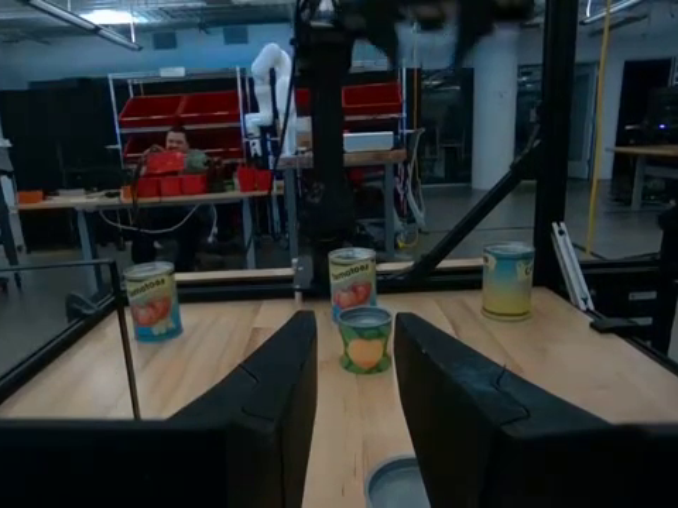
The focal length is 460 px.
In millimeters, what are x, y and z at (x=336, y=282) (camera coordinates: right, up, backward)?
(-4, -39, -620)

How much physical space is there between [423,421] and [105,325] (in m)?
0.719

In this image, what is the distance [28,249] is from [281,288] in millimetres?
4093

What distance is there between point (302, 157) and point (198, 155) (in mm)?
1043

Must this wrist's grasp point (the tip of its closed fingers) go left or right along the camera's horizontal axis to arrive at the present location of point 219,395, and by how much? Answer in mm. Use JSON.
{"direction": "left", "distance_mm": 23}

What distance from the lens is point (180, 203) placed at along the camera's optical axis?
9.744 feet

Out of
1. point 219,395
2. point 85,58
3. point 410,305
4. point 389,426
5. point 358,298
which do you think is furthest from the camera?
point 85,58

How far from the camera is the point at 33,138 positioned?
12.929 ft

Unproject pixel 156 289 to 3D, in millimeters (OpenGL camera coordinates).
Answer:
(-246, -49, -605)

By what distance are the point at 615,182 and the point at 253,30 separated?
15.216 feet

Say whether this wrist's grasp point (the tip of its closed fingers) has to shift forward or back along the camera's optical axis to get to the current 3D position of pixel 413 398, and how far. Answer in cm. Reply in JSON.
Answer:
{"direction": "back", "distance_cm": 1.8}

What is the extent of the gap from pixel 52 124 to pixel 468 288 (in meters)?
4.381

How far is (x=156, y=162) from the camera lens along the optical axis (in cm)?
305.2

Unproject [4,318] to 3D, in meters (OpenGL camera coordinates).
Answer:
(-2.377, -0.457, -3.132)

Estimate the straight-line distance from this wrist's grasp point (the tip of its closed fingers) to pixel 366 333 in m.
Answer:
0.393

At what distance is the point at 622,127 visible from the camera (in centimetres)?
519.7

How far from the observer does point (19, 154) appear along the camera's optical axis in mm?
3922

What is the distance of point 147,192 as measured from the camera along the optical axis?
304.5cm

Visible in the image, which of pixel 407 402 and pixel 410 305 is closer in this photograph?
pixel 407 402

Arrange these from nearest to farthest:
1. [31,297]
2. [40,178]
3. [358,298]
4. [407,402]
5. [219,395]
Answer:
[219,395] < [407,402] < [358,298] < [31,297] < [40,178]

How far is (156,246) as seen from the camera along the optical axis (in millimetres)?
3408

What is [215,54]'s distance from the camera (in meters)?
4.925

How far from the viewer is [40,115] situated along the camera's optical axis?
3.963 metres

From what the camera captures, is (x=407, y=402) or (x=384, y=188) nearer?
(x=407, y=402)

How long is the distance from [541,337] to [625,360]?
9.3cm

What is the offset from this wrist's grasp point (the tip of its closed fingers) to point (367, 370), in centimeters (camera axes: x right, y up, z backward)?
(2.6, -11.0, -40.0)

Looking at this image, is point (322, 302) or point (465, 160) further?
point (465, 160)
